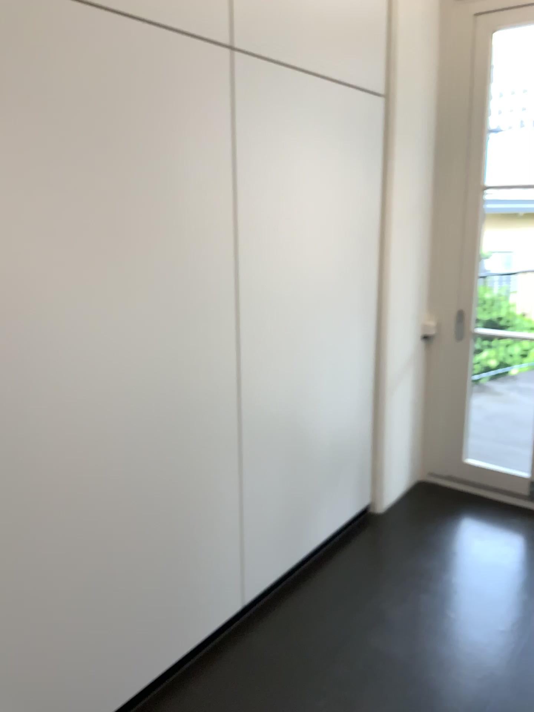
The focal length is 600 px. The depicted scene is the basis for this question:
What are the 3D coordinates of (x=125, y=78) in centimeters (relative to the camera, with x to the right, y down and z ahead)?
(-39, -74, 165)

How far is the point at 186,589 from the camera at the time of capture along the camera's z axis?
7.05 feet

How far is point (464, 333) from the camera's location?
3398mm

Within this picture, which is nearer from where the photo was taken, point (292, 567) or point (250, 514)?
point (250, 514)

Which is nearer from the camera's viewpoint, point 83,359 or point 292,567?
point 83,359

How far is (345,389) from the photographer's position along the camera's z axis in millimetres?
2928

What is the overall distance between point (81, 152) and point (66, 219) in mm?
179

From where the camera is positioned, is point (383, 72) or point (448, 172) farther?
point (448, 172)

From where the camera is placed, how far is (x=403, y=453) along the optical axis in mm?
3494

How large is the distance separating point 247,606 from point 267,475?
0.55 metres

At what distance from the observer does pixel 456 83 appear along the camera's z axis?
3172mm

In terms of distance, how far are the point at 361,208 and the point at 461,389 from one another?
4.25ft

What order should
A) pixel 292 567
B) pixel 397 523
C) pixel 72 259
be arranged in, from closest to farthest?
pixel 72 259 < pixel 292 567 < pixel 397 523

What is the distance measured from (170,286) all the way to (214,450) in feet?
2.12

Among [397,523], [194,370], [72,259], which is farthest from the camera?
[397,523]

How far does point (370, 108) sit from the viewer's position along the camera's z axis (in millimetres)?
2773

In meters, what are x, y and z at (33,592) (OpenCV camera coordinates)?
(-0.63, 0.66, 1.62)

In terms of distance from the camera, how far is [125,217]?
67.5 inches

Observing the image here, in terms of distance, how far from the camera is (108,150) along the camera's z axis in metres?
1.64

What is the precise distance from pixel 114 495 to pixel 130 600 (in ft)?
1.25

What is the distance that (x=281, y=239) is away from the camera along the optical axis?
7.70ft

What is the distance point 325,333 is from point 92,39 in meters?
1.55

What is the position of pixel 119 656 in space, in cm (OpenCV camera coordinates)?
(-47, 98, 191)
